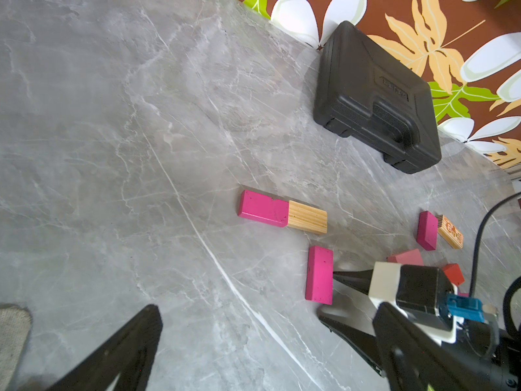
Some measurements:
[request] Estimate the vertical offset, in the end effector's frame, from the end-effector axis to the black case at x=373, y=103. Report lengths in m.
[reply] Up 0.050 m.
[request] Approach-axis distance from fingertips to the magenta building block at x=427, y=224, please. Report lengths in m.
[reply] 0.256 m.
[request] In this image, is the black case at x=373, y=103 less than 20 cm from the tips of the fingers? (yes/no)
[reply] No.
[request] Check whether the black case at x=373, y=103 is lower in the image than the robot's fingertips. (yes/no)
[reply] No.
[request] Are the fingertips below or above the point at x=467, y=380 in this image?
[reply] Above.
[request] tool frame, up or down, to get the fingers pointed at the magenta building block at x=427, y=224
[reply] Down.
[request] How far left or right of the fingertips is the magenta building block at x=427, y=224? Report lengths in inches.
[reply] Right 11.1 in.
